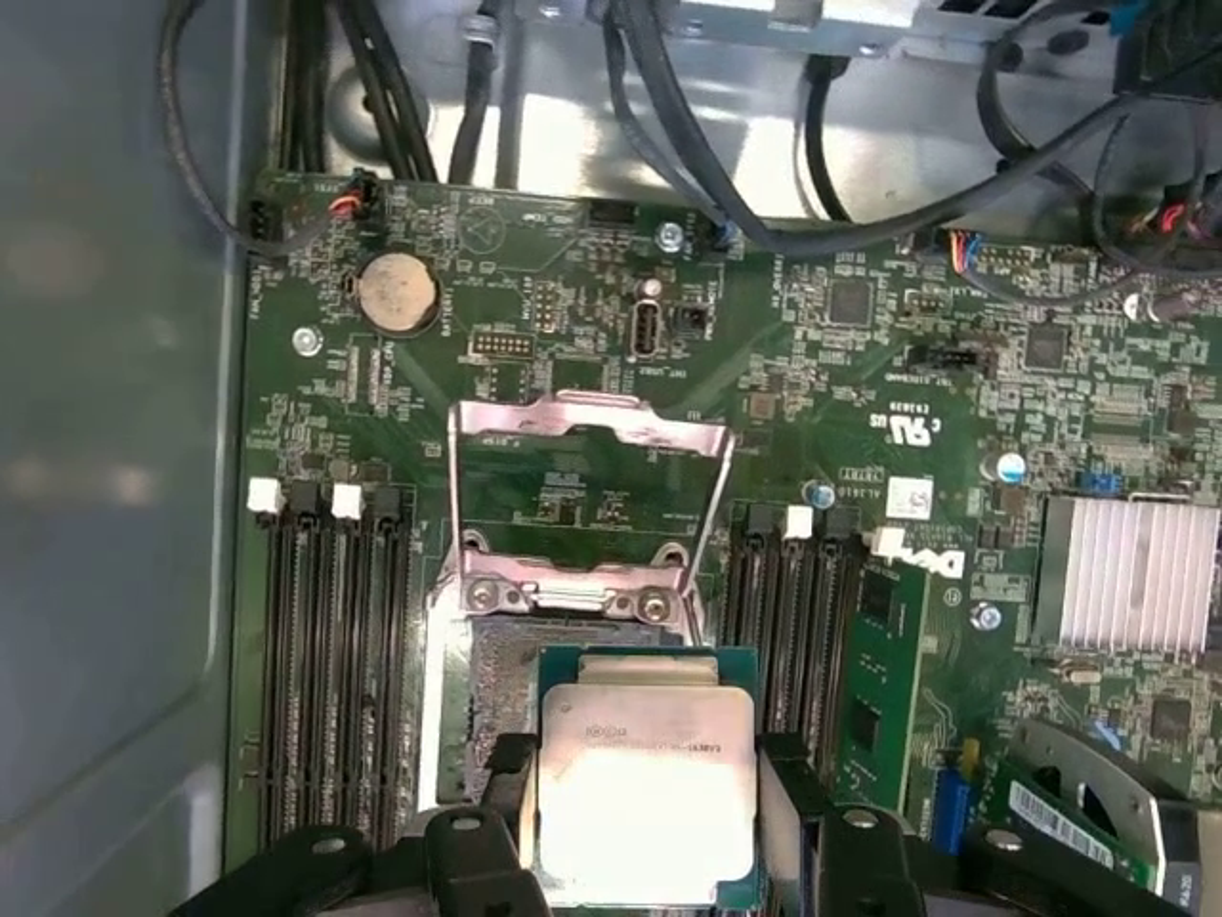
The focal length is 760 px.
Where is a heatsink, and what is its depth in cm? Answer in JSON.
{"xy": [1127, 568], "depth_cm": 20.9}
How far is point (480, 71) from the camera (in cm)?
21.4
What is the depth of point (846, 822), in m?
0.11
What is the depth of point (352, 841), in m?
0.10
